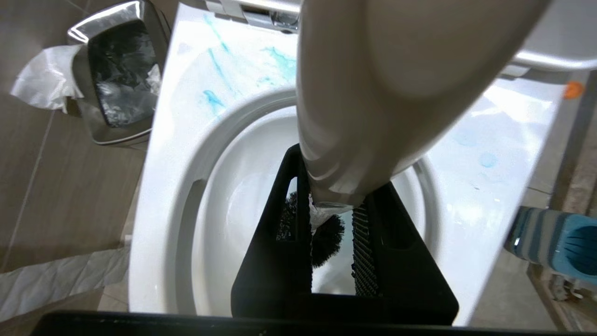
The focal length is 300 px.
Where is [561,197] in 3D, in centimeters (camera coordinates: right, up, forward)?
(52.6, -5.7, 59.9)

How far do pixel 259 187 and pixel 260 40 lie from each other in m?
0.212

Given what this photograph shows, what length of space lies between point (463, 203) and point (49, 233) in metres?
0.743

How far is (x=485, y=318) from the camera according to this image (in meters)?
0.650

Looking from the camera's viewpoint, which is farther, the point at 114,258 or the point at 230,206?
the point at 114,258

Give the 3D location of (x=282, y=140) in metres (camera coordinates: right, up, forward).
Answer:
(-0.025, 0.039, 0.417)

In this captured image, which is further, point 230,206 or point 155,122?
point 230,206

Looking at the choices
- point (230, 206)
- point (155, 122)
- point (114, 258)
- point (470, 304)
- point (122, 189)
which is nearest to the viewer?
point (470, 304)

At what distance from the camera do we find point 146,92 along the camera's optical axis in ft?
1.795

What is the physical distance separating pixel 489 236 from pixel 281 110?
0.256 metres

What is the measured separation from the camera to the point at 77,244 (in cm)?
67.8

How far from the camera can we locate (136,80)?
0.551 meters

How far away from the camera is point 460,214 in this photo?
0.284 meters

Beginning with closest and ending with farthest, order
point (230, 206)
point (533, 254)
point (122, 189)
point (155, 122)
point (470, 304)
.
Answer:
point (470, 304), point (155, 122), point (230, 206), point (533, 254), point (122, 189)

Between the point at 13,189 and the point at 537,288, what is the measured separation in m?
1.019

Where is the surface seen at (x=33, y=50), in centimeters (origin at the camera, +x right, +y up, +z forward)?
(-41.9, 18.6, 46.7)

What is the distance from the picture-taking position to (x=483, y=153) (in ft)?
0.924

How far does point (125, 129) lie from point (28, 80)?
0.535ft

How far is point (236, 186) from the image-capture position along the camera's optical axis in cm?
42.4

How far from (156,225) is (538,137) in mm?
392

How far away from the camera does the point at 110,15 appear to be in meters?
0.480

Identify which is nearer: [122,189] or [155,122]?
[155,122]

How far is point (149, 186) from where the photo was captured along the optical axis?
0.330m
